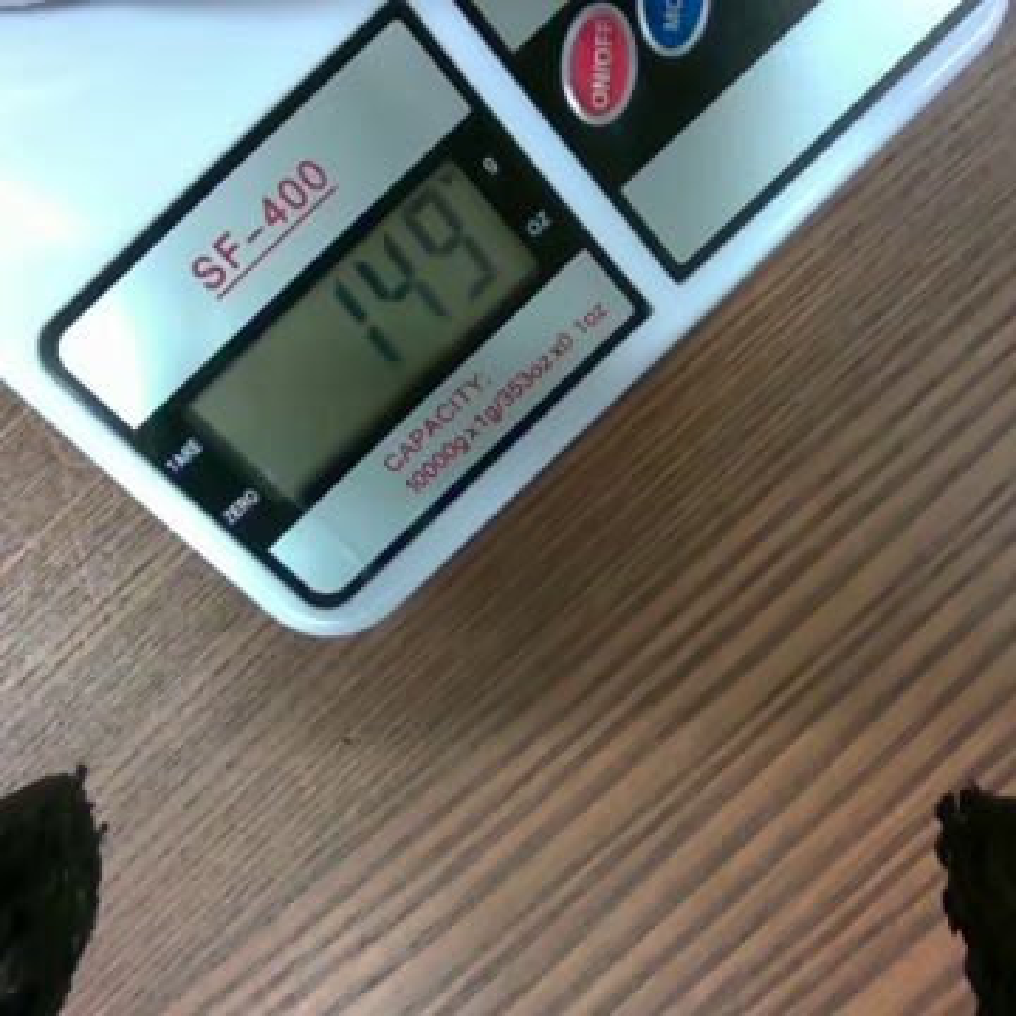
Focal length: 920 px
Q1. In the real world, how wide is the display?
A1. roughly 1.9cm

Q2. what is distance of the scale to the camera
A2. 12.5cm or so.

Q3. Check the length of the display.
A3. My estimate is 5.0cm.

